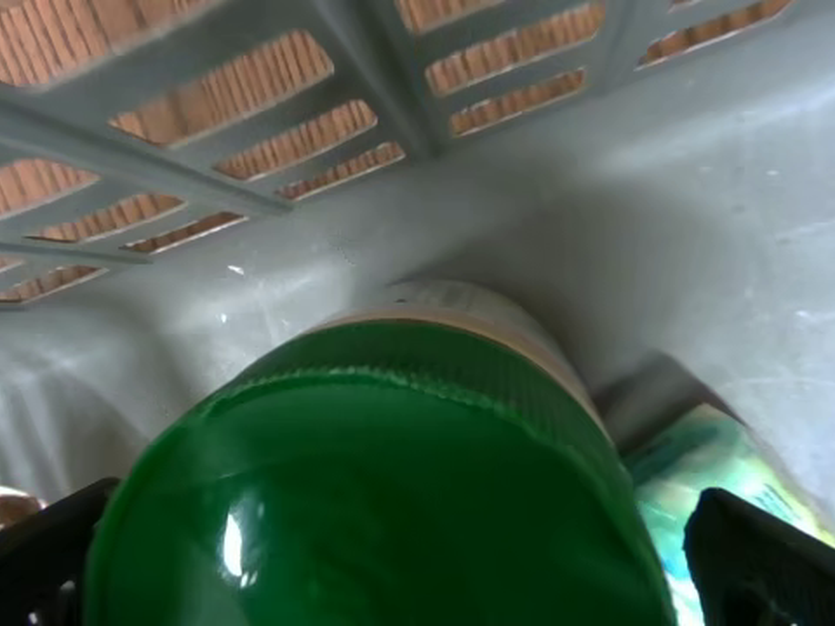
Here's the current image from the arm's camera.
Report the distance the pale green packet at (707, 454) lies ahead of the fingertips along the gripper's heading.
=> Approximately 2.8 centimeters
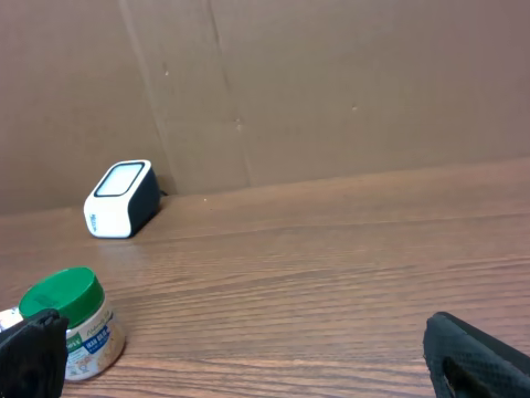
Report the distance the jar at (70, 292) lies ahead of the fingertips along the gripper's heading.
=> Approximately 17.7 centimeters
